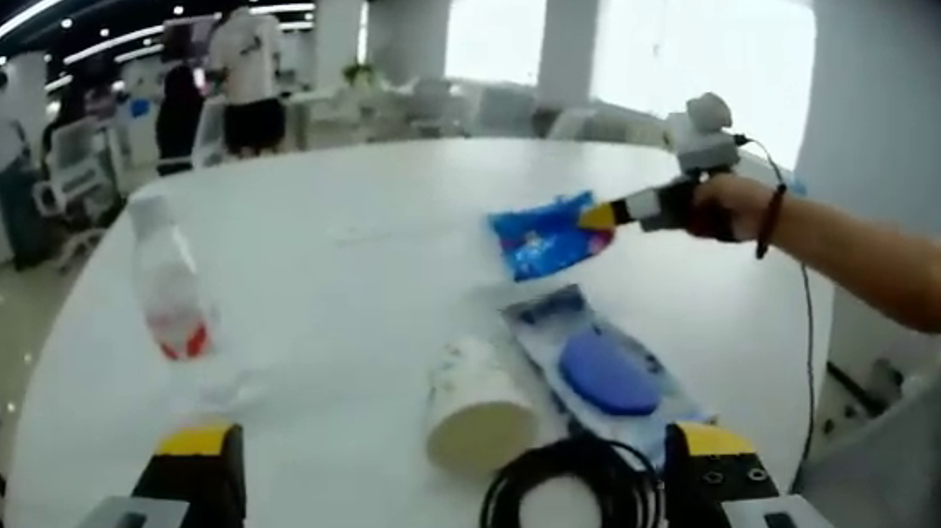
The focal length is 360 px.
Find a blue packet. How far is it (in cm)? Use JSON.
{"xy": [542, 240], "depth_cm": 35.0}
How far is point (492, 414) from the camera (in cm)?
19.9
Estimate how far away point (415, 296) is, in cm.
39.1
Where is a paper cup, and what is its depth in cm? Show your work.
Pixel: (480, 421)
Endpoints: (429, 405), (530, 405)
Apparent size = 530 - 429 = 101 px
Actual size ≈ 6.0 cm
Distance = focal length * actual size / apparent size = 360 * 6.0 / 101 = 21.4 cm
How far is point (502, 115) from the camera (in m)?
2.39
